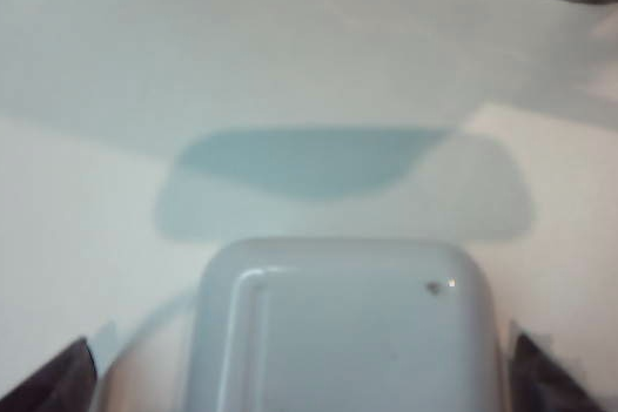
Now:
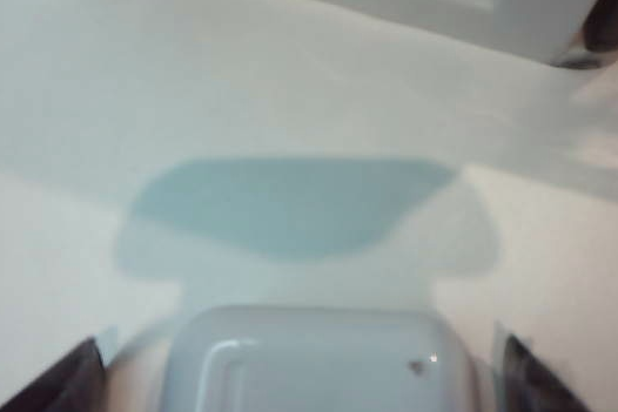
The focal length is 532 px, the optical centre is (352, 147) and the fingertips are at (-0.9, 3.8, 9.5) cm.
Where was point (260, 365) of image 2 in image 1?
[285, 289]
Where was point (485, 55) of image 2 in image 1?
out of view
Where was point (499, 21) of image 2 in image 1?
out of view
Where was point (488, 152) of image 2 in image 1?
[507, 92]
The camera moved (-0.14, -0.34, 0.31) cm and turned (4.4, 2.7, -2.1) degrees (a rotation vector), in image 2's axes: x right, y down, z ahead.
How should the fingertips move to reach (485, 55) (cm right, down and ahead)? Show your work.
In image 1: out of view, so can't triangulate
Depth by eye ≈ 13.9 cm
Right of the camera = (x − centre x) × depth ÷ focal length = (485 − 352) × 13.9 ÷ 532 = 3.5 cm
Down from the camera = (y − centre y) × depth ÷ focal length = (55 − 147) × 13.9 ÷ 532 = -2.4 cm
Offset = (right, down, depth) − fingertips = (3.5, -2.4, 13.9) − (-0.9, 3.8, 9.5) = (4.4, -6.2, 4.4) cm
Between the fingers? no
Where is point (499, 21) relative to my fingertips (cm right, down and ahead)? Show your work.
In image 1: out of view, so can't triangulate
Depth by eye ≈ 13.1 cm
Right of the camera = (x − centre x) × depth ÷ focal length = (499 − 352) × 13.1 ÷ 532 = 3.6 cm
Down from the camera = (y − centre y) × depth ÷ focal length = (21 − 147) × 13.1 ÷ 532 = -3.1 cm
Offset = (right, down, depth) − fingertips = (3.6, -3.1, 13.1) − (-0.9, 3.8, 9.5) = (4.5, -6.9, 3.6) cm
Between the fingers? no
